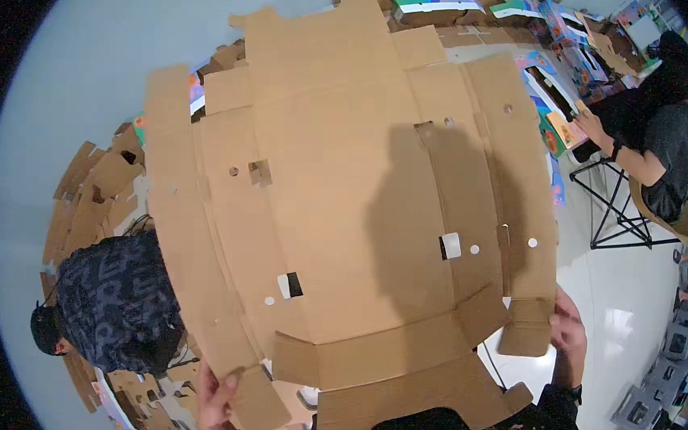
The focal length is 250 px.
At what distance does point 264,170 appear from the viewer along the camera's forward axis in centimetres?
35.2

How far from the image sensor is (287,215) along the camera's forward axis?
36.4cm

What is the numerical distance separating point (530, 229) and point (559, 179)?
0.796 metres

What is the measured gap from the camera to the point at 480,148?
317mm

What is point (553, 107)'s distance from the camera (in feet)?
1.794

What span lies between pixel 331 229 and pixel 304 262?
0.214 ft

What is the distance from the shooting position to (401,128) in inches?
13.79

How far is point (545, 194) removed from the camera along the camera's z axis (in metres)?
0.264

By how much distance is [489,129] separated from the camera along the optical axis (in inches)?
12.00

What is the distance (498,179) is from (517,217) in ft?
0.212

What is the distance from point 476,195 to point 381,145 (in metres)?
0.162

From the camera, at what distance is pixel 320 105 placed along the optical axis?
0.358 meters

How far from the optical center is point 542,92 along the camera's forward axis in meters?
0.569

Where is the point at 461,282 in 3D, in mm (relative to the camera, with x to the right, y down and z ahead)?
(186, 106, 352)

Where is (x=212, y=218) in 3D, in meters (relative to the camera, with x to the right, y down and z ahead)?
(-0.190, 0.003, 0.321)

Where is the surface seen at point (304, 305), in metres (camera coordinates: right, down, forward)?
(-0.063, 0.141, 0.365)

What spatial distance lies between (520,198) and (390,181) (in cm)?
20.1

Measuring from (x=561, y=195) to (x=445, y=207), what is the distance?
859 mm
